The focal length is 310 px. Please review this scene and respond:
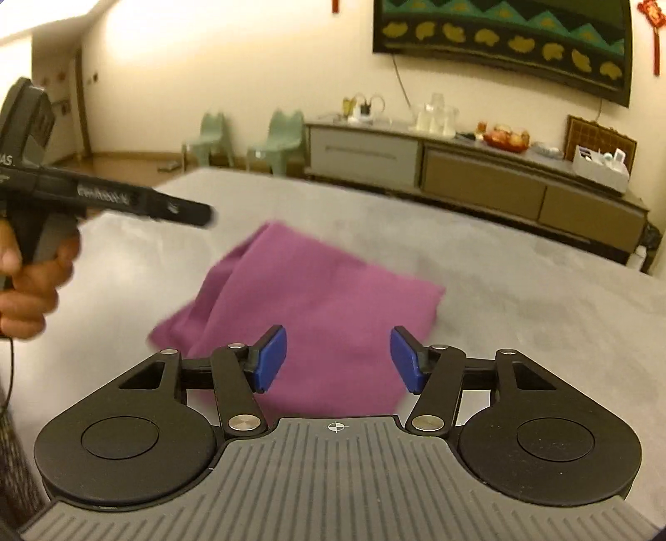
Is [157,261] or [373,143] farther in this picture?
[373,143]

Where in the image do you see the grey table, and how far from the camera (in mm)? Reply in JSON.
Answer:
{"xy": [520, 291], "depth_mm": 340}

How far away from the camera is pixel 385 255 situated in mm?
409

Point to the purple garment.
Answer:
(316, 308)

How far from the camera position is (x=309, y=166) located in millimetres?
1669

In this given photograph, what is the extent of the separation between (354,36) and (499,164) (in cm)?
110.4

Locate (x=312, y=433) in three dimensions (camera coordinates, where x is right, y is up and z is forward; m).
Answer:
(-0.006, -0.034, 0.056)

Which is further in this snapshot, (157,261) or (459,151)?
(459,151)

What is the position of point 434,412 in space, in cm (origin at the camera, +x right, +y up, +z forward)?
(2.1, -3.3, 6.1)

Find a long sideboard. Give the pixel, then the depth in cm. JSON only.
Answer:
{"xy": [479, 183], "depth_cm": 123.4}

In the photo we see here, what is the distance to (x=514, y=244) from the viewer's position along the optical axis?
17.18 inches

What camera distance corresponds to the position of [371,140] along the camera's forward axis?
1.414 meters

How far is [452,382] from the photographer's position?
73 millimetres

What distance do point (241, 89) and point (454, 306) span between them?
2.234m

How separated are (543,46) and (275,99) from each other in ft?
5.520

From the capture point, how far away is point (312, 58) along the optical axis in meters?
1.589

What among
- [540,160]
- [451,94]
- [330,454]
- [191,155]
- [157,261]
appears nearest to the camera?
[330,454]

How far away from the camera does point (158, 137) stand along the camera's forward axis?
2548mm

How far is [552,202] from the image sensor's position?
1093 millimetres

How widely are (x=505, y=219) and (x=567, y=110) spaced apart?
0.734 meters
